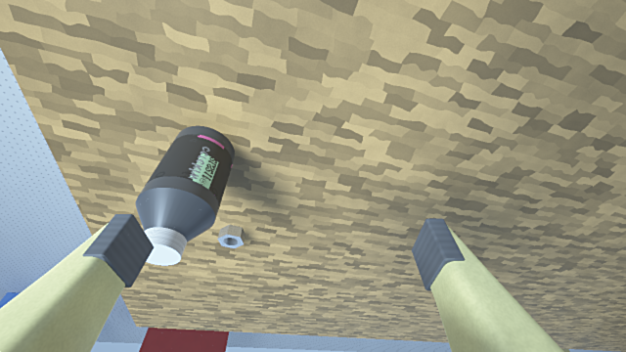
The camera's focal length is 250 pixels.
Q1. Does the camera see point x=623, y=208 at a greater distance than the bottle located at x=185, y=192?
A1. yes

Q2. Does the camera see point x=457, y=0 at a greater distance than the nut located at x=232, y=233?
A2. no

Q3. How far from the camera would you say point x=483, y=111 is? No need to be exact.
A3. Looks like 25 cm.

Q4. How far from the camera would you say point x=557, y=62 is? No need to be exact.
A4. Point x=557, y=62 sits about 22 cm away.

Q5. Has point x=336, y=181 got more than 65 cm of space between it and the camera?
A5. no

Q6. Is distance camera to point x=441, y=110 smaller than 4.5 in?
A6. no

